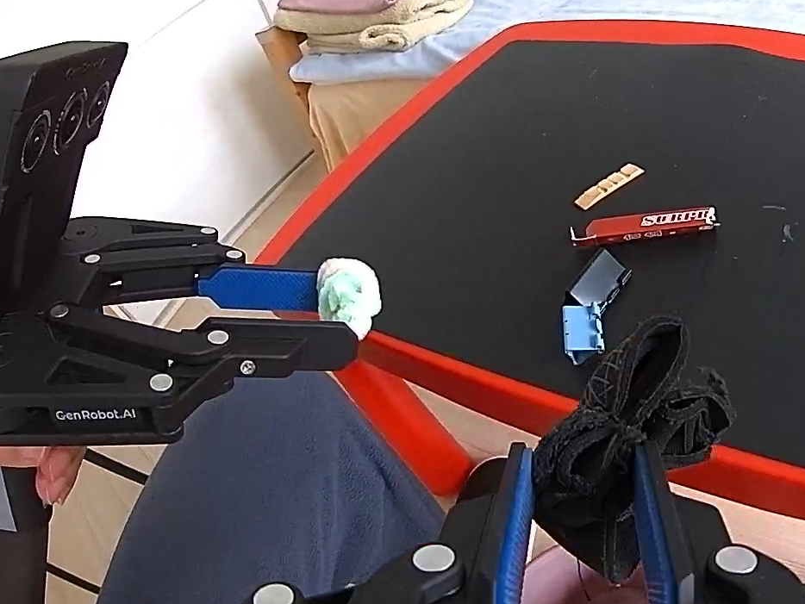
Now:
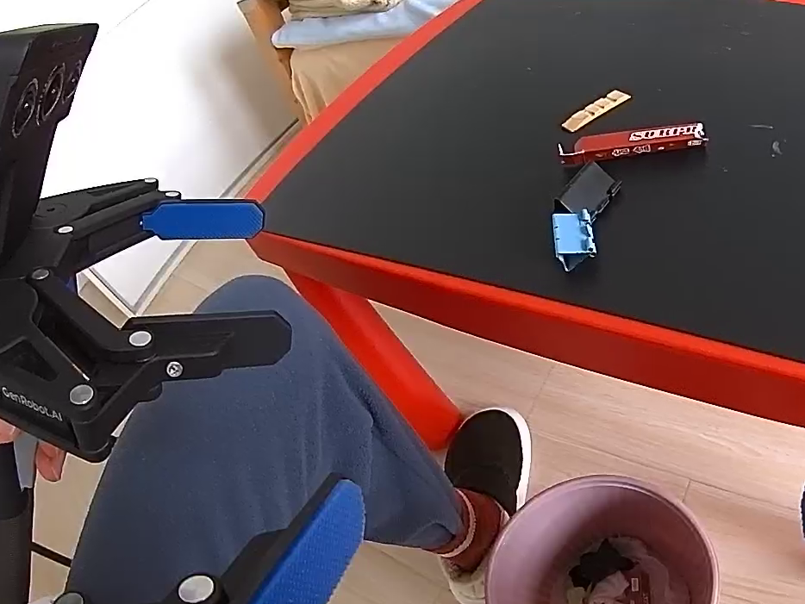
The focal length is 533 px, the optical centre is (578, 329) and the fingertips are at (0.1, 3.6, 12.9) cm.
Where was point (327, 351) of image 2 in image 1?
[342, 421]
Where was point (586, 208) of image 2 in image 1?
[596, 300]
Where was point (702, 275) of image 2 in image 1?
[707, 373]
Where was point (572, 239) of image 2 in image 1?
[581, 334]
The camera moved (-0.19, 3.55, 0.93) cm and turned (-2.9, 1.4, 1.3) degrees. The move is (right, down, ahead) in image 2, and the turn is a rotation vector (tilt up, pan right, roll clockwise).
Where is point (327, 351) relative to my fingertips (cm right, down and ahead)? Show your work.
In image 1: (342, 421)
Lens distortion: too large to triangulate
Depth ~ 31.3 cm
Right of the camera ~ -16.0 cm
Down from the camera ~ 1.5 cm
Offset = (right, down, depth) - fingertips = (-16.0, 1.5, 31.3) - (0.1, 3.6, 12.9) = (-16.1, -2.1, 18.4) cm
Between the fingers? no
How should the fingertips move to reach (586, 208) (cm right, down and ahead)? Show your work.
In image 1: (596, 300)
Lens distortion: small
Corrected for the turn = (596, 300) rotated by (2.9, -1.4, -1.3) degrees = (582, 273)
Parallax in y = 273 - 208 = 65 px
Pixels from centre = 273 - 329 = -56 px
Depth = (focal length * move down - pixels from centre * move ahead) / parallax = (533 * 3.55 - (-56) * 0.93) / 65 = (1892.15 - (-52.08)) / 65 = 1944.23 / 65 = 29.9 cm
Right of the camera = (x - centre x) * depth / focal length = (586 - 578) * 29.9 / 533 = 0.4 cm
Down from the camera = (y - centre y) * depth / focal length = (208 - 329) * 29.9 / 533 = -6.8 cm
Offset = (right, down, depth) - fingertips = (0.4, -6.8, 29.9) - (0.1, 3.6, 12.9) = (0.3, -10.4, 17.0) cm
Between the fingers? no
